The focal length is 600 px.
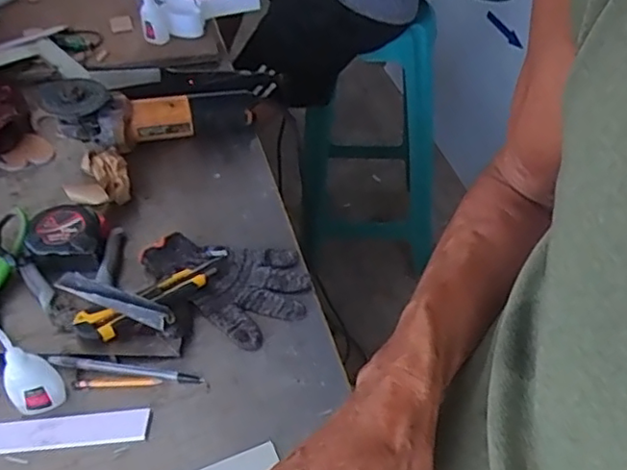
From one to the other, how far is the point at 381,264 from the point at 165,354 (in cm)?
108.0

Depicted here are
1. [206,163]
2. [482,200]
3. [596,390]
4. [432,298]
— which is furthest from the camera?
[206,163]

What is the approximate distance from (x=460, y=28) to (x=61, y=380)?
58.84 inches

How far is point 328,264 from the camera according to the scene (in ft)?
5.258

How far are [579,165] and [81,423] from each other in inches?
20.05

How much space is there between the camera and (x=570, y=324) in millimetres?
254

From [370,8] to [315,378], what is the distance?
0.845m

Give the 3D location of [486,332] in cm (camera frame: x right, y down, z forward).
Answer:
(10.6, 6.0, 36.3)

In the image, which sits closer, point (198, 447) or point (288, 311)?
point (198, 447)

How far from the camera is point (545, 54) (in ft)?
1.066

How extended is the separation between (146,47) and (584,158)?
0.959 meters

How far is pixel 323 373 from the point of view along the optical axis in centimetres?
61.5

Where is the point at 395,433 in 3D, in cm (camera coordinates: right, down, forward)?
(3.9, 9.4, 28.1)

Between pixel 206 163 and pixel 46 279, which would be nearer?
pixel 46 279

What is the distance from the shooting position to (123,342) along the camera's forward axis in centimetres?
63.8

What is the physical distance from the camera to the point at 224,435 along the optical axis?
573mm

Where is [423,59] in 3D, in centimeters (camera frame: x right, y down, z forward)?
(25.2, -40.1, 136.9)

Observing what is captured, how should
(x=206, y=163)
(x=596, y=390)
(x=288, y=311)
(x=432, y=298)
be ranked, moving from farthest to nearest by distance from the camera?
(x=206, y=163)
(x=288, y=311)
(x=432, y=298)
(x=596, y=390)

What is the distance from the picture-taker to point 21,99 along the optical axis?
3.160 ft

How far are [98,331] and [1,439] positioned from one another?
0.126 meters

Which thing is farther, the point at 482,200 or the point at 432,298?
the point at 482,200

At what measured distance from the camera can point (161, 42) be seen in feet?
3.551

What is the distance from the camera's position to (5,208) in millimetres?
794
